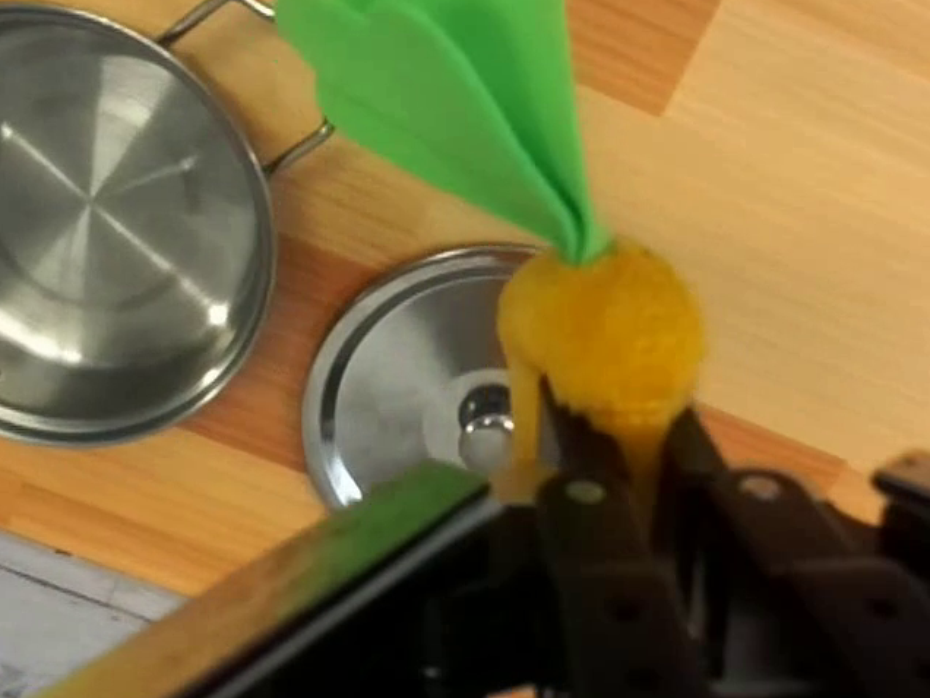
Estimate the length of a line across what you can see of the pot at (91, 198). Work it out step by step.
True span ≈ 10.1 cm
Opposite edges: (54, 445), (79, 12)
Span in pixels = sqrt((79 - 54)^2 + (445 - 12)^2) = 434 px
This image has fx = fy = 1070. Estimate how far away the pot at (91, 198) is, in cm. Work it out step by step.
Depth = focal length * true span / span in pixels = 1070 * 10.1 / 434 = 24.9 cm
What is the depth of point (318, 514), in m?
0.29
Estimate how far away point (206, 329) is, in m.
0.27
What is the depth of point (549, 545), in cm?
11.2
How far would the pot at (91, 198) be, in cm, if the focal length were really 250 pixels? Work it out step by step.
Depth = focal length * true span / span in pixels = 250 * 10.1 / 434 = 5.8 cm
